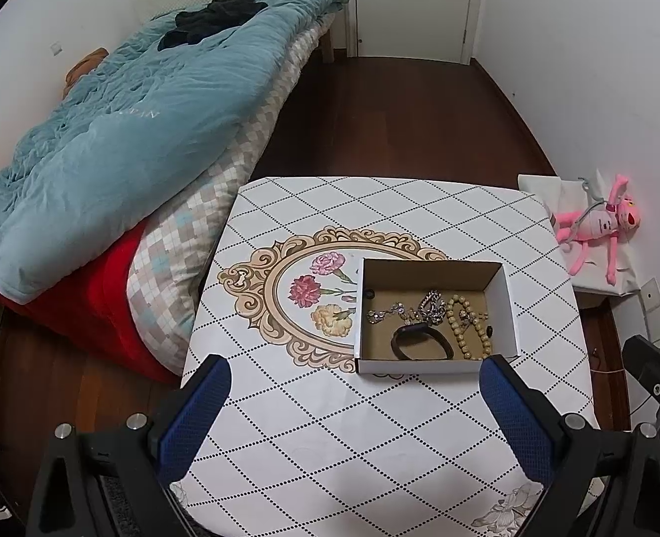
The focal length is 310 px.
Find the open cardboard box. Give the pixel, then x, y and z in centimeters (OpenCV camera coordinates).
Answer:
(437, 367), at (11.8, 11.1, 31.0)

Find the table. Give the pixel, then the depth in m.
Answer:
(351, 452), 0.304 m

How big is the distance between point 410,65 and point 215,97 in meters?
1.895

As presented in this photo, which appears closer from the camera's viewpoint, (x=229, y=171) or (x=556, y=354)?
(x=556, y=354)

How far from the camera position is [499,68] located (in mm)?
1389

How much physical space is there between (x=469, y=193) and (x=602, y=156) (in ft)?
2.472

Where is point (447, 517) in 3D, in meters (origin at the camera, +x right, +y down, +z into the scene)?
(0.129, 0.291, 0.245)

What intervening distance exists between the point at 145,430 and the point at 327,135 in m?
1.438

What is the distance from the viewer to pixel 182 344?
43.4 centimetres

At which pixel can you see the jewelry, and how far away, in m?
[425, 327], 0.342 m

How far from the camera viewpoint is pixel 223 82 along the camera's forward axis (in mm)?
530

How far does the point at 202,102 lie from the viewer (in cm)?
48.6

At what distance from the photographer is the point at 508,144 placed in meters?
1.256

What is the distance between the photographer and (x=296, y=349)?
37.6cm

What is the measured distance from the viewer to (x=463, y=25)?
59.66 inches

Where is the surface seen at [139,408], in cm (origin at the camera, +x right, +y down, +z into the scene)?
(-62.0, 44.4, 76.2)

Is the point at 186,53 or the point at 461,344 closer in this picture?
the point at 461,344

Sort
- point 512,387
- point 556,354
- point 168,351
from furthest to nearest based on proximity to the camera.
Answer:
point 168,351 → point 556,354 → point 512,387

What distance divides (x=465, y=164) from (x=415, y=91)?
72.2 cm

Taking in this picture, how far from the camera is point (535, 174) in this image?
3.725ft
